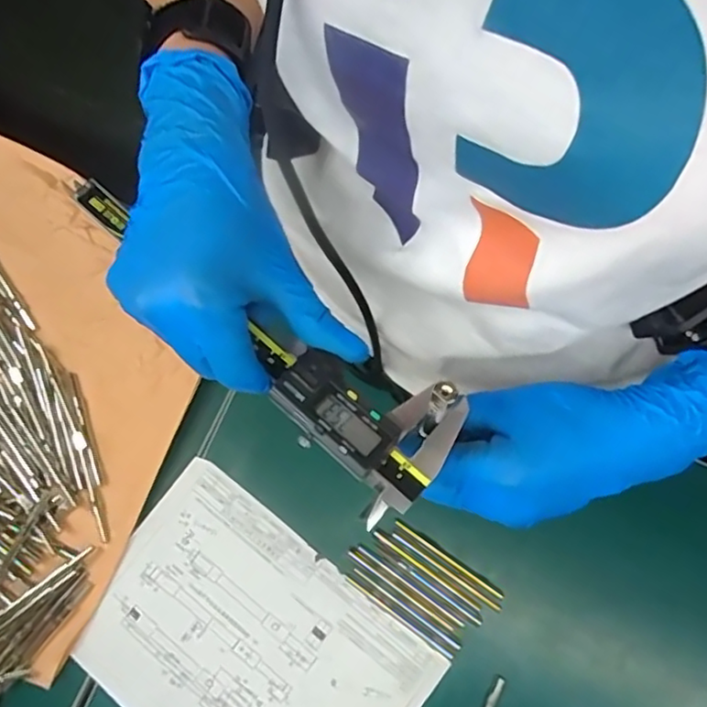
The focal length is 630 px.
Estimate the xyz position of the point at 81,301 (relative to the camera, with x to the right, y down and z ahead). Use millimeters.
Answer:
(-262, -50, 607)

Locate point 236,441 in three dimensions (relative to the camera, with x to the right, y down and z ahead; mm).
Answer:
(-111, 84, 597)

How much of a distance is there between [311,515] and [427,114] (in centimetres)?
43.7

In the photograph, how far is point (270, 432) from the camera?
602 millimetres

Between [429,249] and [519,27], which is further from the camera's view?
[429,249]

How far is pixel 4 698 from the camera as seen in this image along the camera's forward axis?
55.5cm

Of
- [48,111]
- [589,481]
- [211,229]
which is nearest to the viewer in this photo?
[211,229]

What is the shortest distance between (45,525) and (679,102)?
596mm

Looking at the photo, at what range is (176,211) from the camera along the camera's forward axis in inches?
10.48

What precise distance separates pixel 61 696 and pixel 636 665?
50.6 cm

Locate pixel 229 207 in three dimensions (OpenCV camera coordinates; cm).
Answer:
(-5.2, -6.1, 26.4)

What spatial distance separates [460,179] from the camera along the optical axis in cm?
24.4

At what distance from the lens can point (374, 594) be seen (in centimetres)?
56.0

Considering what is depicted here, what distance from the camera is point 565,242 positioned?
22.7 cm

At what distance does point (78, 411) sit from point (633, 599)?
0.539 metres

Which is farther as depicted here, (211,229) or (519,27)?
(211,229)

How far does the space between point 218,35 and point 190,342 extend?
0.502 feet

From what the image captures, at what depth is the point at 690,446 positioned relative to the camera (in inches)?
11.71

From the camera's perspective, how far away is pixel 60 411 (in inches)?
23.46

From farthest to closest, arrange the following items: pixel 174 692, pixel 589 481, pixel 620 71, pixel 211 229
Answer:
pixel 174 692 > pixel 589 481 > pixel 211 229 > pixel 620 71

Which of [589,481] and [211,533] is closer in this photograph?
[589,481]

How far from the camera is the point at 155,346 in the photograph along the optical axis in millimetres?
592
